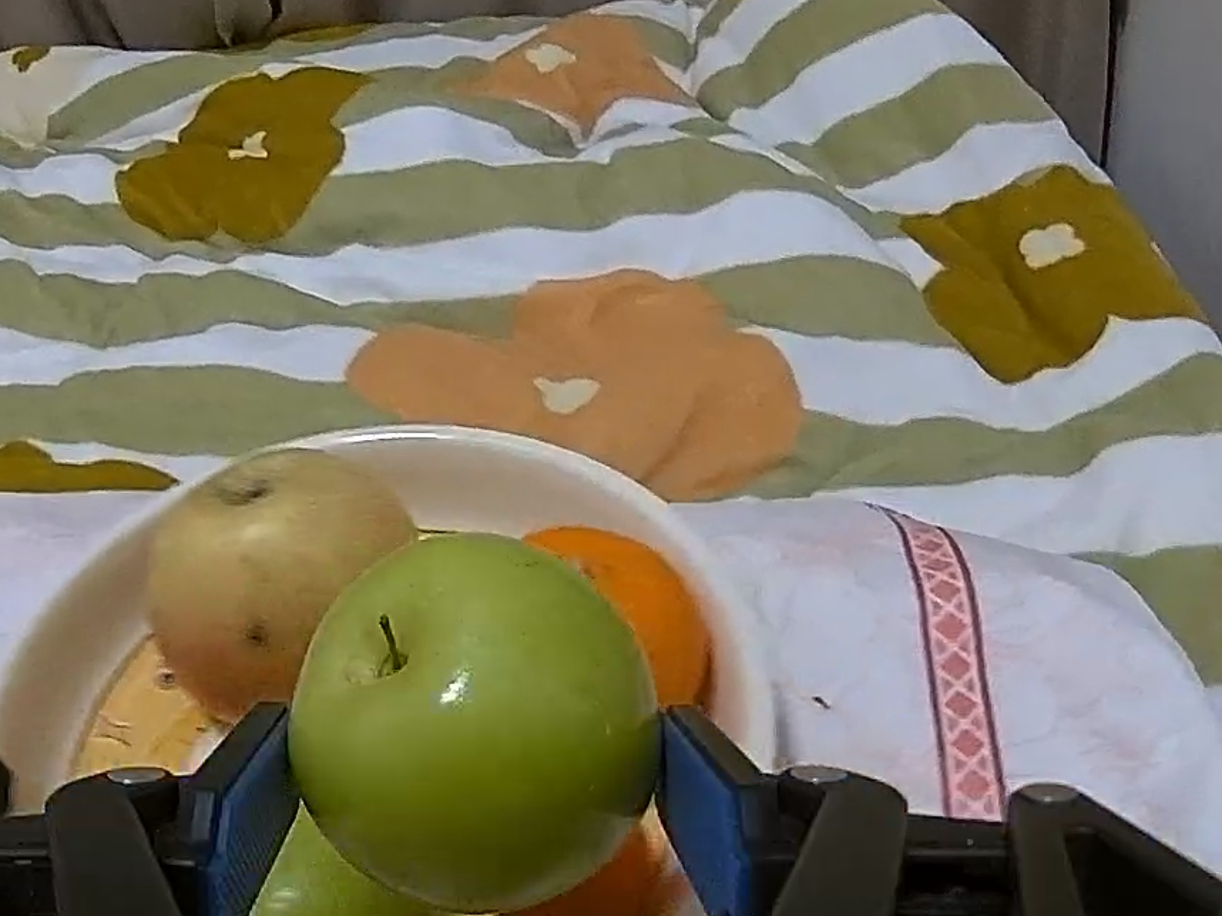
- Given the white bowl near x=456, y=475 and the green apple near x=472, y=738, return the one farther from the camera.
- the white bowl
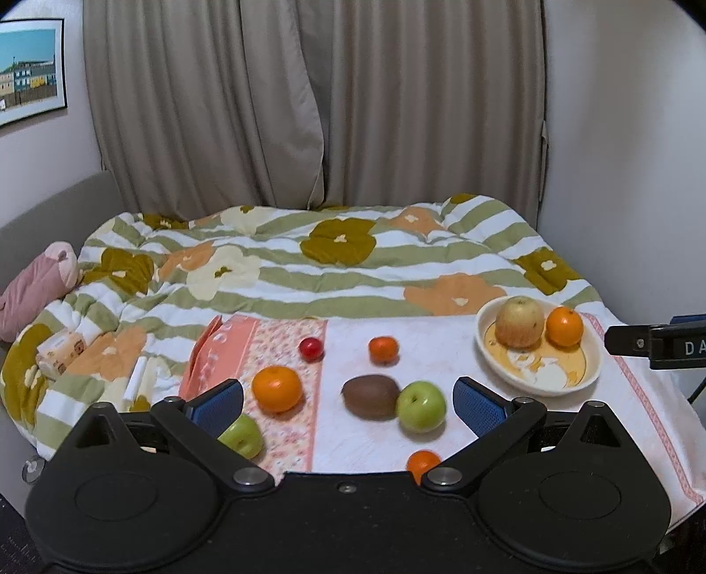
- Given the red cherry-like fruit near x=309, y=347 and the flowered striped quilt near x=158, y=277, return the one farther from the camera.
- the flowered striped quilt
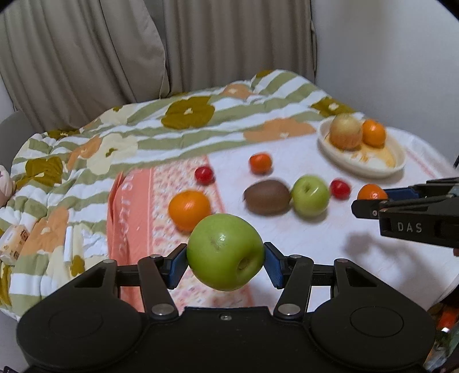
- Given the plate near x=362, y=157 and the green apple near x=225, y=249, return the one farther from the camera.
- the plate
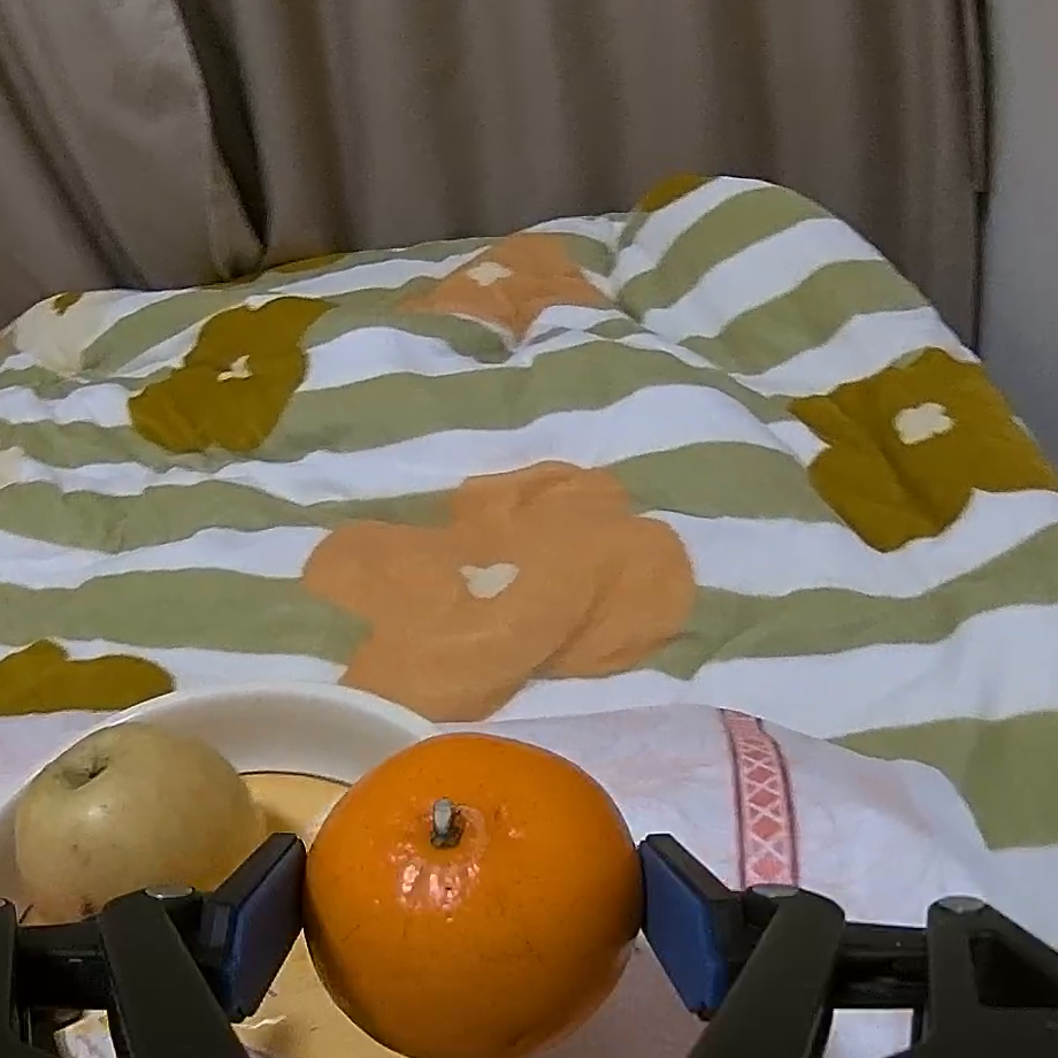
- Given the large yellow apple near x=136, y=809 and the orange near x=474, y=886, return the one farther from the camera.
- the large yellow apple
